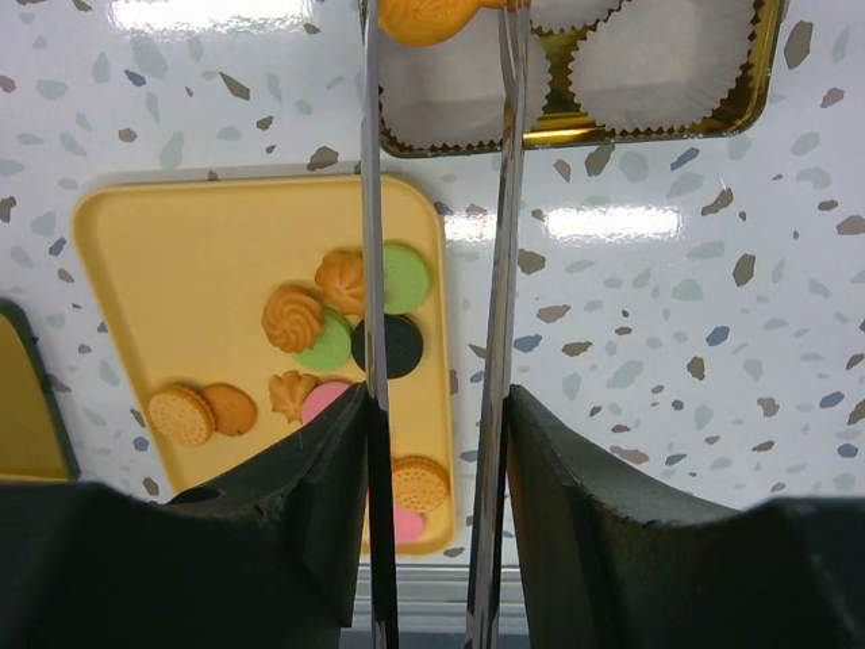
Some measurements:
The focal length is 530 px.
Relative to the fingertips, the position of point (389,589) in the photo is lower.
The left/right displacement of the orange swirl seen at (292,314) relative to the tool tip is 9.0 centimetres to the left.
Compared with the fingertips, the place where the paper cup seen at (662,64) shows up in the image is higher.
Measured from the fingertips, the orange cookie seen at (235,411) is 26.9 centimetres away.
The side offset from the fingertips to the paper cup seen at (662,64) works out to 11.0 centimetres to the right.
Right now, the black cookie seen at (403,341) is 18.6 centimetres from the gripper tips.
